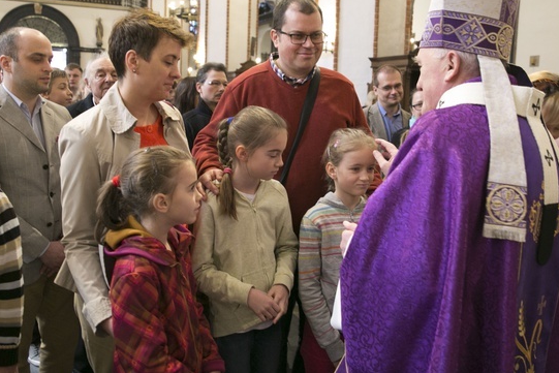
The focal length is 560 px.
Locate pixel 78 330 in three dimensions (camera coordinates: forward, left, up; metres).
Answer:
(2.62, 0.94, -0.67)

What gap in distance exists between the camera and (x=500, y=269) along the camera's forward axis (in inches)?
52.7

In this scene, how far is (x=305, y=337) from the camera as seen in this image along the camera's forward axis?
7.90ft

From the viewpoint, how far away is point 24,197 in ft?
8.08

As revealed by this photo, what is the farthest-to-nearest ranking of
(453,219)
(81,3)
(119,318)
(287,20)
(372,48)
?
(81,3)
(372,48)
(287,20)
(119,318)
(453,219)

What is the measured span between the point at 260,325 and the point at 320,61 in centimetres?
735

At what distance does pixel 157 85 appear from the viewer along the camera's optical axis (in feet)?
6.35

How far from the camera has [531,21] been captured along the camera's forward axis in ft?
35.1

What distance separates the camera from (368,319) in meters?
1.41

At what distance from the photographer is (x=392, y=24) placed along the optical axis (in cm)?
811

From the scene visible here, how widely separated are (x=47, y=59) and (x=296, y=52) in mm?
1219

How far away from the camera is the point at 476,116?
1385 mm

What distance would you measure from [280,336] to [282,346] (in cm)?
20

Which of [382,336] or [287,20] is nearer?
[382,336]

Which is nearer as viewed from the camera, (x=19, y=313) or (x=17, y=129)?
(x=19, y=313)

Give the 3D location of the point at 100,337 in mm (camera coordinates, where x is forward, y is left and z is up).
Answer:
(1954, 622, -524)

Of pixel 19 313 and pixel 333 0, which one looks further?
pixel 333 0

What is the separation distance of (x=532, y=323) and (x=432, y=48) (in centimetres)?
77

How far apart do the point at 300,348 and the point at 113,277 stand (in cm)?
108

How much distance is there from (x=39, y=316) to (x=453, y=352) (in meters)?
1.97

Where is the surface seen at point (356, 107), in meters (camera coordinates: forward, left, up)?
(2.64, -0.37, 0.38)

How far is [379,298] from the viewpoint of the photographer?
1.38 m

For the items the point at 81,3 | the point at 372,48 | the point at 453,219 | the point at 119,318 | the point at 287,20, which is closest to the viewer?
the point at 453,219
